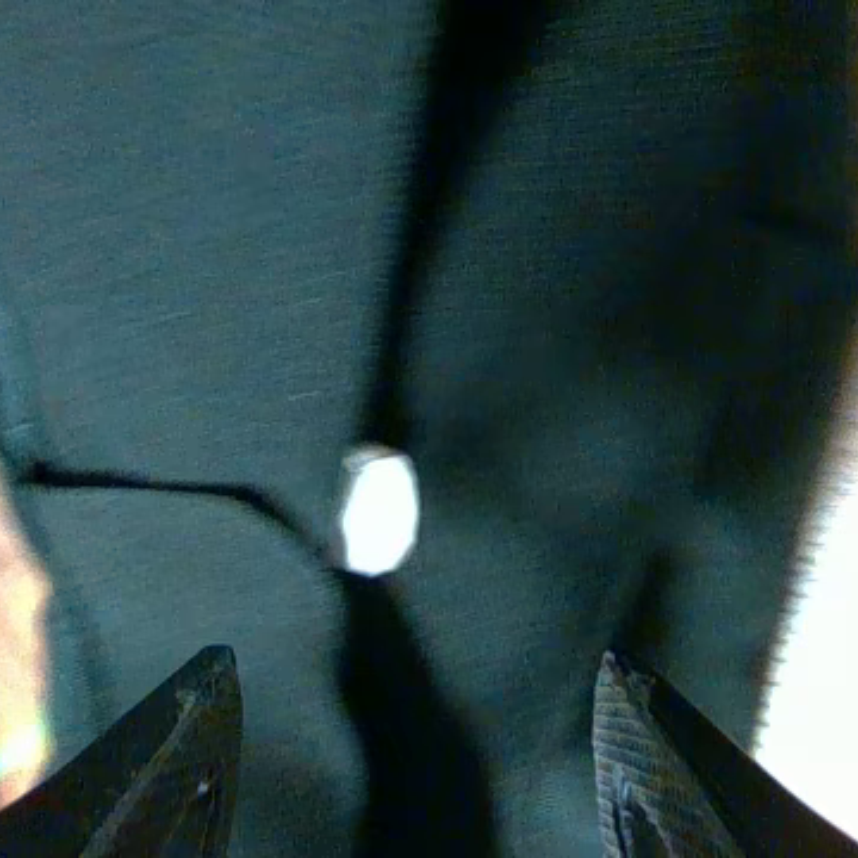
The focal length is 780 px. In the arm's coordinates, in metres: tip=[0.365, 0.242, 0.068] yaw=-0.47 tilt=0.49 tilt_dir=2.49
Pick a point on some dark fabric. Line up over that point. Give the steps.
Dark fabric: at (682, 396)
Where the gripper would land: (575, 511)
Error right in the image ≈ 0.016 m
Error up in the image ≈ 0.024 m
Image right, in the arm's axes = (cos(yaw), sin(yaw)) = (cos(-0.47), sin(-0.47)) = (0.892, -0.453)
Image up, in the arm's axes = (-sin(yaw), cos(yaw)) = (0.453, 0.892)
Move = error right × image right + error up × image up = 0.016 × (0.892, -0.453) + 0.024 × (0.453, 0.892) = (0.025, 0.014) m
New position = tip + move = (0.365, 0.242) + (0.025, 0.014) = (0.390, 0.256) m
Distance to move = √(0.025² + 0.014²) = 0.029 m
Lined up before the move (within 0.02 m)? 0.029 ≥ 0.02, so no
